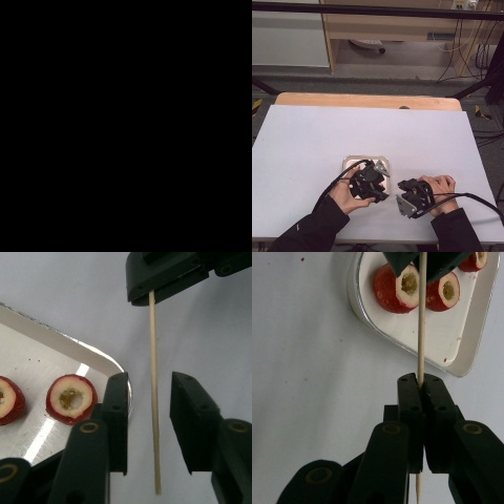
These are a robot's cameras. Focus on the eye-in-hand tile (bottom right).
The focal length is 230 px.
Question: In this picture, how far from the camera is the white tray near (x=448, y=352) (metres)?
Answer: 0.209

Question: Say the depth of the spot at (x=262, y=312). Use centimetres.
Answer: 10.7

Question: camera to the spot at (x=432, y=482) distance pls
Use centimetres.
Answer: 22.9

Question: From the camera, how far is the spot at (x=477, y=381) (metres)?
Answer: 0.266

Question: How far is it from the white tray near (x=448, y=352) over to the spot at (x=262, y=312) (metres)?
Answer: 0.156

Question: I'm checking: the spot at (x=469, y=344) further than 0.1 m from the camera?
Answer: yes

